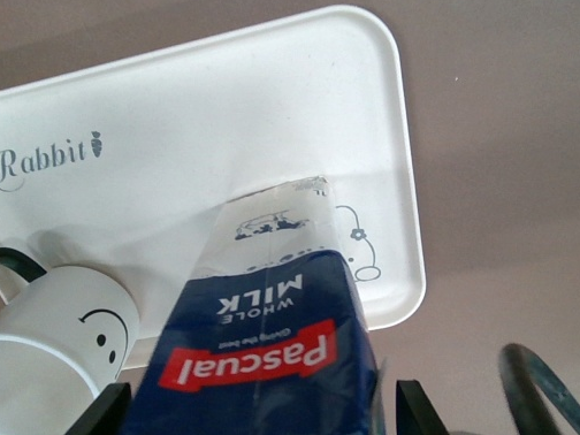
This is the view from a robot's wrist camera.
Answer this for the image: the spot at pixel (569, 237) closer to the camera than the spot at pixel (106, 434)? no
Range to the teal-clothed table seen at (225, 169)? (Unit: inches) not in frame
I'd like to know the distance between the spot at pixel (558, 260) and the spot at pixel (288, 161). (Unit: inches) 8 inches
